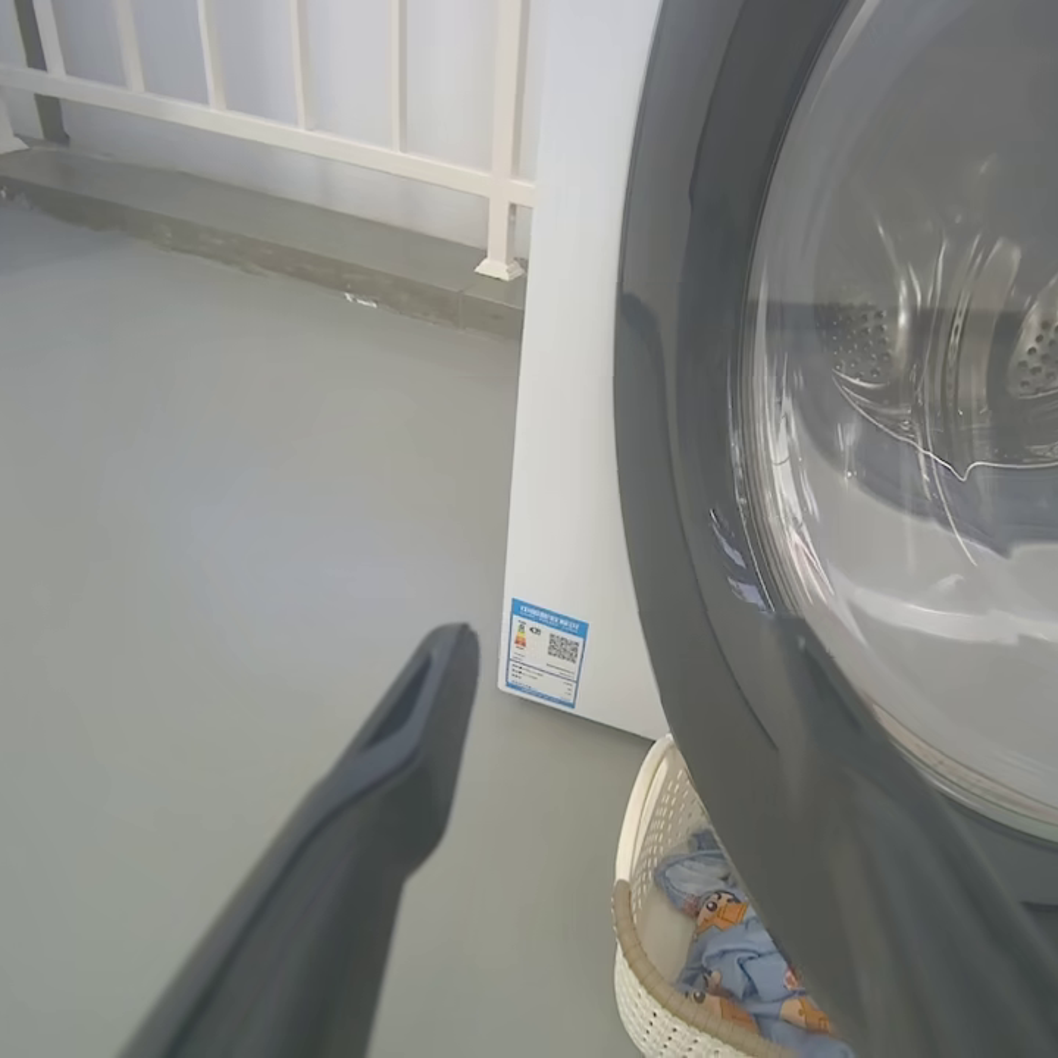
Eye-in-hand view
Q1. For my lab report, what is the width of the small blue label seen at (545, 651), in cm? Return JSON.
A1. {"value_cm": 7}

